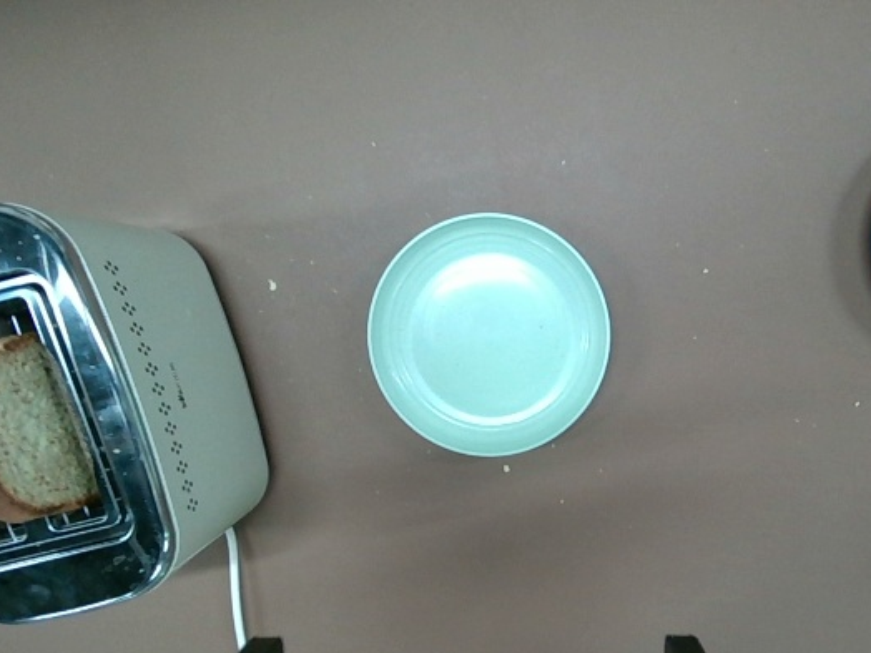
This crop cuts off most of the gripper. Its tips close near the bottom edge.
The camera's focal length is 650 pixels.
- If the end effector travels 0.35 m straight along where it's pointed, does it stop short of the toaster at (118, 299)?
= No.
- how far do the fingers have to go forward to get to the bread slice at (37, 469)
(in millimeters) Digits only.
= 205
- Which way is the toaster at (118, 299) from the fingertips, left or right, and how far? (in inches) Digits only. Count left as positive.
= 9.3
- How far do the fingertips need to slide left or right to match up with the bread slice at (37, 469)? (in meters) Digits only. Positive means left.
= 0.267
